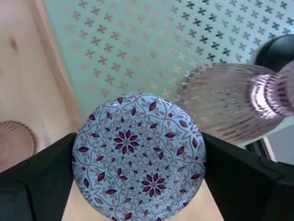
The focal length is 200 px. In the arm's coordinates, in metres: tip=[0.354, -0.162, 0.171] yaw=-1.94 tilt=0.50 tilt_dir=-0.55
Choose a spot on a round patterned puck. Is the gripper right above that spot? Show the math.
Round patterned puck: at (138, 157)
Where the gripper would land: (142, 144)
Offset right in the image ≈ -0.006 m
Offset up in the image ≈ -0.004 m
Image right, in the arm's axes = (cos(yaw), sin(yaw)) = (cos(-1.94), sin(-1.94)) = (-0.361, -0.933)
Image up, in the arm's axes = (-sin(yaw), cos(yaw)) = (0.933, -0.361)
Move = offset right * image right + offset up * image up = -0.006 * (-0.361, -0.933) + (-0.004) * (0.933, -0.361) = (-0.002, 0.007) m
Target = tip + move = (0.354, -0.162) + (-0.002, 0.007) = (0.352, -0.155) m
Distance to move = sqrt((-0.002)^2 + 0.007^2) = 0.007 m
Lined up (within 0.02 m)? 0.007 < 0.02, so yes
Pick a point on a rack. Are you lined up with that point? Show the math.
Rack: at (172, 43)
Where the gripper would land: (142, 144)
Offset right in the image ≈ 0.035 m
Offset up in the image ≈ 0.081 m
Image right, in the arm's axes = (cos(yaw), sin(yaw)) = (cos(-1.94), sin(-1.94)) = (-0.361, -0.933)
Image up, in the arm's axes = (-sin(yaw), cos(yaw)) = (0.933, -0.361)
Move = offset right * image right + offset up * image up = 0.035 * (-0.361, -0.933) + 0.081 * (0.933, -0.361) = (0.063, -0.062) m
Target = tip + move = (0.354, -0.162) + (0.063, -0.062) = (0.417, -0.224) m
Distance to move = sqrt(0.063^2 + (-0.062)^2) = 0.088 m
Lined up (within 0.02 m)? 0.088 >= 0.02, so no
